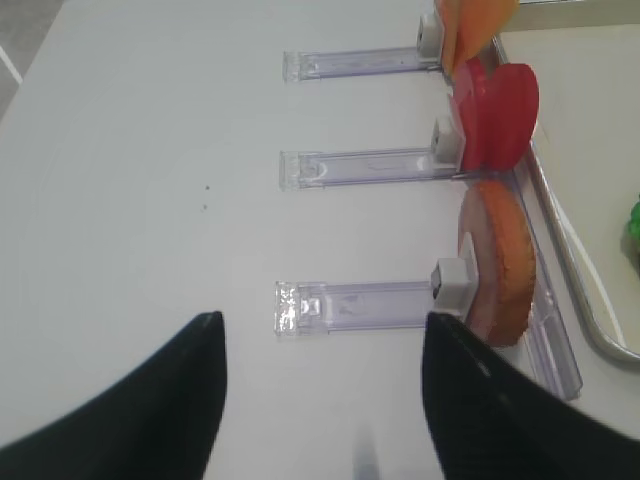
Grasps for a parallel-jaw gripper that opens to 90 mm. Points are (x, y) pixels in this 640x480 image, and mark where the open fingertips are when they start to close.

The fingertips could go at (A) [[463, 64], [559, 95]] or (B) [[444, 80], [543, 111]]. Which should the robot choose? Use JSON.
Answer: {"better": "B", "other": "slips"}

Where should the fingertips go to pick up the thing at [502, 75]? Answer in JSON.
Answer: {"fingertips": [[453, 74], [530, 147]]}

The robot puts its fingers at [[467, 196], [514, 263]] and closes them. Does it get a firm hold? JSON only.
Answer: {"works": false, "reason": "too_narrow"}

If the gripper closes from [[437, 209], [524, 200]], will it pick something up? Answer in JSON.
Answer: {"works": true}

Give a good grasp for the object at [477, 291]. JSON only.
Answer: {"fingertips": [[432, 238], [547, 223]]}

